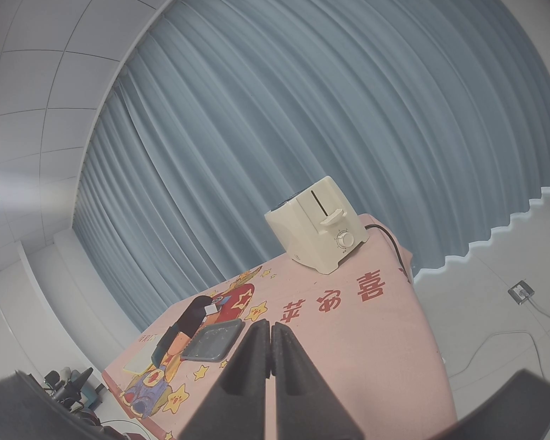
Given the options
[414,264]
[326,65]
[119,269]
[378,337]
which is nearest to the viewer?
[378,337]

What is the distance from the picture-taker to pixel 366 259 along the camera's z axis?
0.31 metres

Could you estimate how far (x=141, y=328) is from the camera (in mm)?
2464

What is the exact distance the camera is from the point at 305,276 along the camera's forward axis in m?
0.39

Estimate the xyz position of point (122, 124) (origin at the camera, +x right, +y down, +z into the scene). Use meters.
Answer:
(-1.418, -0.917, 1.288)

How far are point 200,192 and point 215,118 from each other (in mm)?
514

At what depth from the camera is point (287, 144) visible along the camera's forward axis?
1.03 metres

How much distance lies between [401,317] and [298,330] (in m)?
0.15

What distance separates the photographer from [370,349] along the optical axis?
0.15m

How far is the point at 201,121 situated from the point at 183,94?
28.8 cm

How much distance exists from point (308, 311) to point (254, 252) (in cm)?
102.9

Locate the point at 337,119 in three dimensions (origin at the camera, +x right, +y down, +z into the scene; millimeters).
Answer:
(338, -546, 889)

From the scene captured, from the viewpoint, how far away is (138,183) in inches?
55.38

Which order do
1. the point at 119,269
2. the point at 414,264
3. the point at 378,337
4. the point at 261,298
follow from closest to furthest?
the point at 378,337 → the point at 261,298 → the point at 414,264 → the point at 119,269

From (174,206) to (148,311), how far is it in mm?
1880

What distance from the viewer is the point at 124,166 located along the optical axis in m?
1.41

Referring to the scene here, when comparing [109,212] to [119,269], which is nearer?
[109,212]

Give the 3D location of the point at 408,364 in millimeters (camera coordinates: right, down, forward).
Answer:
(122, 129, 114)

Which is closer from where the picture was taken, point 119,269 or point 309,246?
point 309,246

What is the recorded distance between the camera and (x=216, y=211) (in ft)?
4.15

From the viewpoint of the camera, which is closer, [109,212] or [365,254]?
[365,254]

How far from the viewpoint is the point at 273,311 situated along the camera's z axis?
1.085ft

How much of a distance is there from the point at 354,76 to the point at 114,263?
327.0 cm
